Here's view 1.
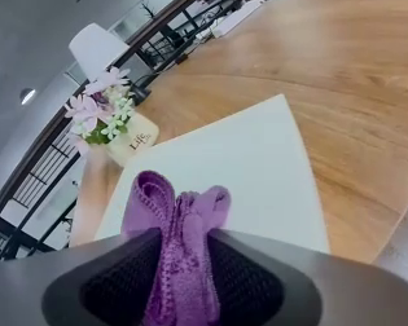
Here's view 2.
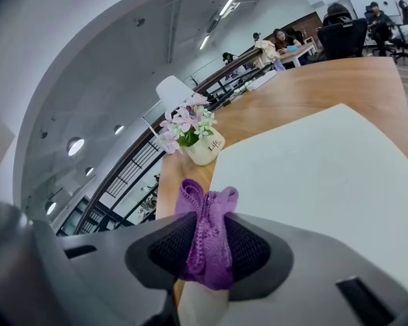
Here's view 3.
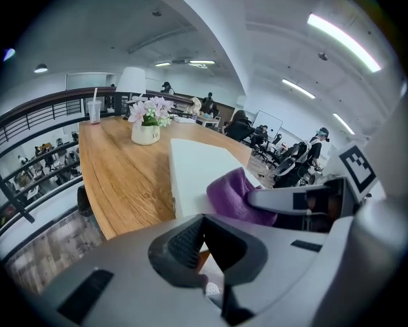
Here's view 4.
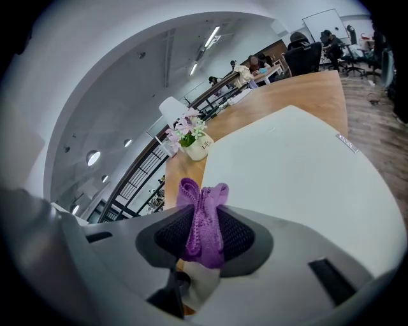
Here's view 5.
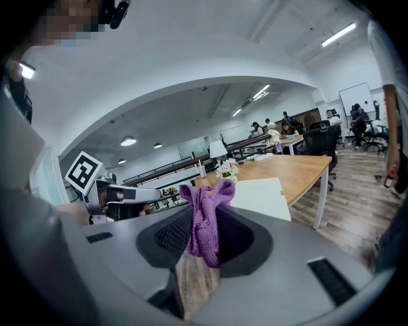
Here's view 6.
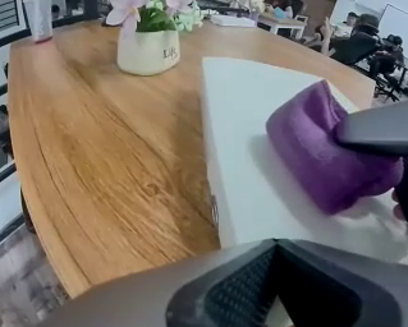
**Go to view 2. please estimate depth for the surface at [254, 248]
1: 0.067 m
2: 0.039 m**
1

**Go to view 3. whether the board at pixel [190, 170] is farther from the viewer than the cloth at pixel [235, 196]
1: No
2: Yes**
2

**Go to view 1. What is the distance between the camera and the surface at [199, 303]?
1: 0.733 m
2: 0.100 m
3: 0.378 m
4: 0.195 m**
2

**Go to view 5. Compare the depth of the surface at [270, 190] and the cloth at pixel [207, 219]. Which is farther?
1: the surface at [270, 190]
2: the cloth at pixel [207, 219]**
1

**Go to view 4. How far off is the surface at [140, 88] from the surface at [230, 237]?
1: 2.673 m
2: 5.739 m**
2

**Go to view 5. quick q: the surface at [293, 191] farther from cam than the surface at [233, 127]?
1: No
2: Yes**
1

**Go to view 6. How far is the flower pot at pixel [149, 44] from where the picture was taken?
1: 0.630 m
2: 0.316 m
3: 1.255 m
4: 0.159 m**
2

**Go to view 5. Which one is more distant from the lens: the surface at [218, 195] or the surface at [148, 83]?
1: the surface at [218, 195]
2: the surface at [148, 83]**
2

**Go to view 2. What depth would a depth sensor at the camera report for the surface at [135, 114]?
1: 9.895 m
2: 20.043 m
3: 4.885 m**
3

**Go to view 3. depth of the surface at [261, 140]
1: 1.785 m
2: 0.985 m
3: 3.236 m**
3

